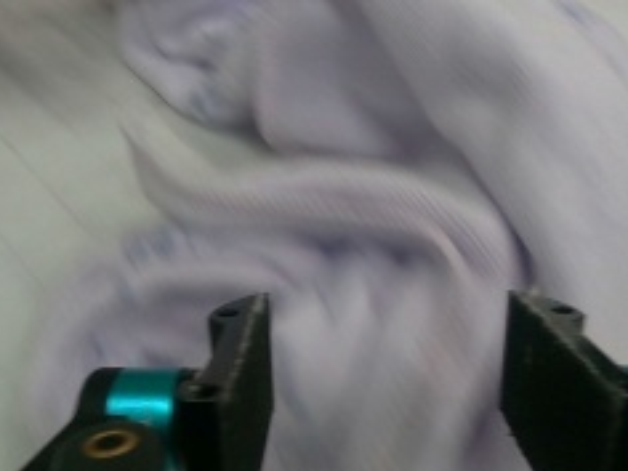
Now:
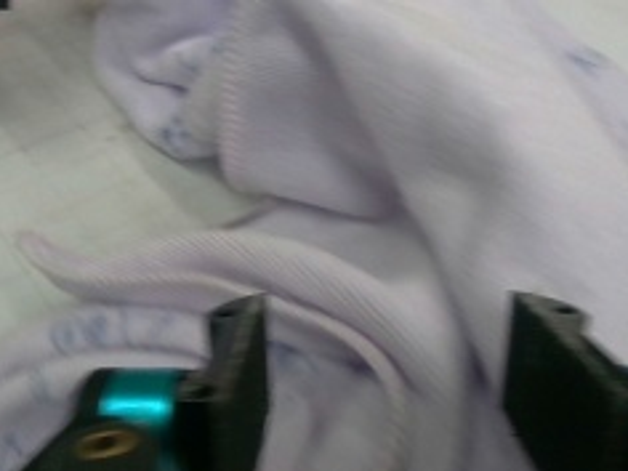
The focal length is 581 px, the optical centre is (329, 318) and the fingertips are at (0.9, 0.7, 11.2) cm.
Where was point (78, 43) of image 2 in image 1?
[102, 33]
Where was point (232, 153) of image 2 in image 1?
[269, 103]
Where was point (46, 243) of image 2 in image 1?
[96, 200]
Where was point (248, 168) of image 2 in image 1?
[282, 119]
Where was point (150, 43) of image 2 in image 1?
[176, 23]
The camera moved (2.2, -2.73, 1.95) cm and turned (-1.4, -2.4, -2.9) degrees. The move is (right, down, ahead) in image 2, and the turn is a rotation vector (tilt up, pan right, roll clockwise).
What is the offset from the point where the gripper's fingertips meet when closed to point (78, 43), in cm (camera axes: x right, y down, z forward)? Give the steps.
In image 1: (102, 33)
Lens distortion: small
Corrected for the turn = (102, 33) rotated by (1.4, 2.4, 2.9) degrees = (142, 9)
Parallax in x = 142 - 78 = 64 px
Pixels from centre = 142 - 329 = -187 px
Depth = (focal length · move right - pixels from centre · move ahead) / parallax = (581 · 2.2 - (-187) · 1.95) / 64 = (1278.2 - (-364.65)) / 64 = 1642.85 / 64 = 25.7 cm
Right of the camera ≈ -11.2 cm
Down from the camera ≈ -12.2 cm
Offset = (right, down, depth) - fingertips = (-11.2, -12.2, 25.7) - (0.9, 0.7, 11.2) = (-12.1, -12.9, 14.5) cm
Between the fingers? no
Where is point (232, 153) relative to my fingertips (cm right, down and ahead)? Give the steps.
In image 1: (269, 103)
Lens distortion: small
Corrected for the turn = (269, 103) rotated by (1.4, 2.4, 2.9) degrees = (304, 85)
Parallax in x = 304 - 232 = 72 px
Pixels from centre = 304 - 329 = -25 px
Depth = (focal length · move right - pixels from centre · move ahead) / parallax = (581 · 2.2 - (-25) · 1.95) / 72 = (1278.2 - (-48.75)) / 72 = 1326.95 / 72 = 18.4 cm
Right of the camera = (x - centre x) · depth / focal length = (232 - 329) · 18.4 / 581 = -3.1 cm
Down from the camera = (y - centre y) · depth / focal length = (153 - 318) · 18.4 / 581 = -5.2 cm
Offset = (right, down, depth) - fingertips = (-3.1, -5.2, 18.4) - (0.9, 0.7, 11.2) = (-4.0, -5.9, 7.2) cm
Between the fingers? no
